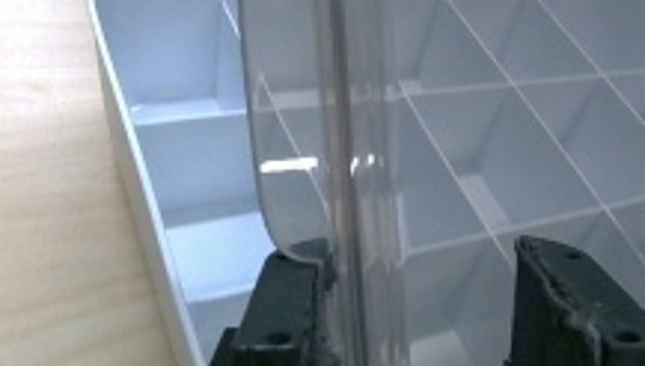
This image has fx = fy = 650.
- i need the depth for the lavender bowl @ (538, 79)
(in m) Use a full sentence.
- I'd need a view that shows the lavender bowl, and this one doesn't.
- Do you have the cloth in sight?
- Nope.
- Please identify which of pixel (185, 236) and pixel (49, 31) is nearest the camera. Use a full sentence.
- In the depth comparison of pixel (185, 236) and pixel (49, 31), the closer one is pixel (185, 236).
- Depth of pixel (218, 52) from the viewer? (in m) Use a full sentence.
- From the lens, pixel (218, 52) is about 0.319 m away.
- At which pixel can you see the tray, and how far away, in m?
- (173, 156), 0.263 m
